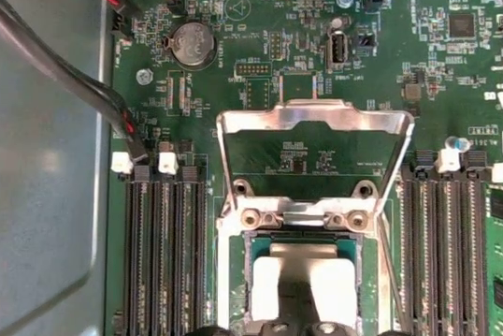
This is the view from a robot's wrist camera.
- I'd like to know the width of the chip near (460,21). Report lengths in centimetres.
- The chip near (460,21): about 1.1 cm.
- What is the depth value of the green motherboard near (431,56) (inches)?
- It's 6.6 in away.
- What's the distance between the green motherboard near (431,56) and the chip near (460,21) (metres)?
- About 0.021 m, straight-line.
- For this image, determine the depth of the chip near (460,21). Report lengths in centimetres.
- About 16.7 cm from the camera.
